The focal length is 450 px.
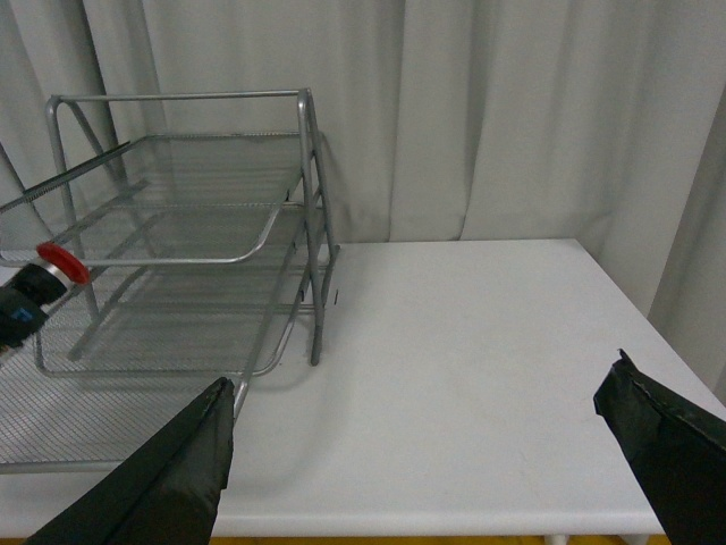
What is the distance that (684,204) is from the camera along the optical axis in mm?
607

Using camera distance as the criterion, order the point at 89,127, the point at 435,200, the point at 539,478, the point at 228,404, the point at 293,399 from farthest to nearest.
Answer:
the point at 435,200 → the point at 89,127 → the point at 293,399 → the point at 539,478 → the point at 228,404

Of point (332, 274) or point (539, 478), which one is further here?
point (332, 274)

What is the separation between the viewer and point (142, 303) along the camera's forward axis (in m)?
0.59

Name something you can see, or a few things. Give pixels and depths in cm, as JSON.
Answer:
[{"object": "white table", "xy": [477, 342], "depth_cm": 51.4}]

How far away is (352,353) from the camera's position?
504 mm

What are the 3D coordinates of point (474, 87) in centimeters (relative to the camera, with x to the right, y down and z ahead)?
(14.6, -24.9, 59.0)

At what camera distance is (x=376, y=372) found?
18.79 inches

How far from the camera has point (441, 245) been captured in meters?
0.71

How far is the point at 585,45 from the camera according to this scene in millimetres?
561

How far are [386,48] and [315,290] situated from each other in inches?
12.55

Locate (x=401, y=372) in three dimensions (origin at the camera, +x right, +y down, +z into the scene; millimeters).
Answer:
(39, 100, 477)

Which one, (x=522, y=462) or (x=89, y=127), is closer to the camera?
(x=522, y=462)

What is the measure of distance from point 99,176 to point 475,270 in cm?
50.0

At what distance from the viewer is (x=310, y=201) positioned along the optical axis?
1.591 feet

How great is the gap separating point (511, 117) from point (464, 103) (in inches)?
2.58

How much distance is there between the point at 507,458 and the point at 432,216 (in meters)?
0.39

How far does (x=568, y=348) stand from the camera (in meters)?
0.50
